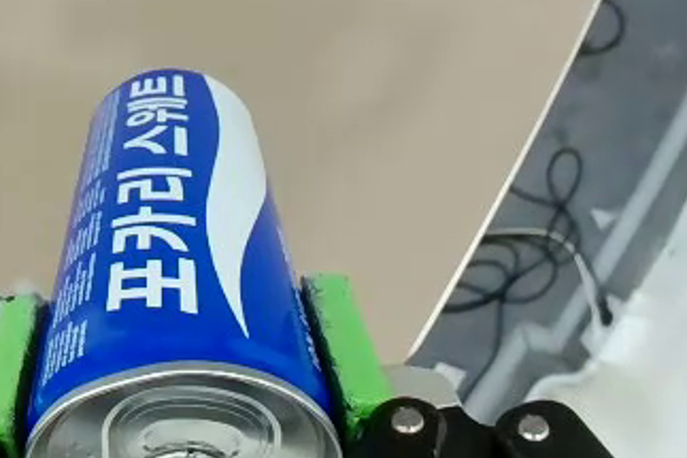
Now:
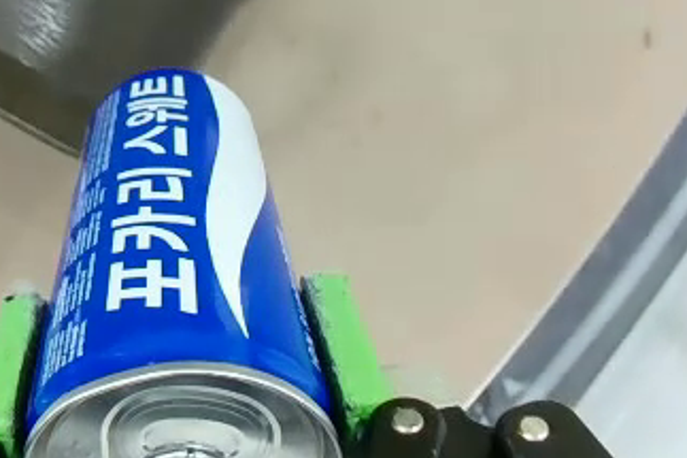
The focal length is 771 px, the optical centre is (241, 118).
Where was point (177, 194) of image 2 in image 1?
moved
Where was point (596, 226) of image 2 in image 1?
out of view
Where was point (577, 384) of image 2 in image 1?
[673, 199]
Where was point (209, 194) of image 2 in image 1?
moved
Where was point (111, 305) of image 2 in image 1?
on the gripper
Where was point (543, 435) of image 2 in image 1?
on the gripper
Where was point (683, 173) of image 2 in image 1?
out of view
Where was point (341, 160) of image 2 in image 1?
out of view
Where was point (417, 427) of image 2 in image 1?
on the gripper
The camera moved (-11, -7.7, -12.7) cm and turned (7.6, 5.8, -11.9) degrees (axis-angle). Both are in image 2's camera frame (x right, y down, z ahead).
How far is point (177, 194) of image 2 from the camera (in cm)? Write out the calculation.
Same point in image 1: it moved, so can't triangulate
Estimated depth ≈ 14.2 cm
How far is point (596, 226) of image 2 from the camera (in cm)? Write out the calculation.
Same point in image 1: out of view, so can't triangulate
Estimated depth ≈ 58.5 cm
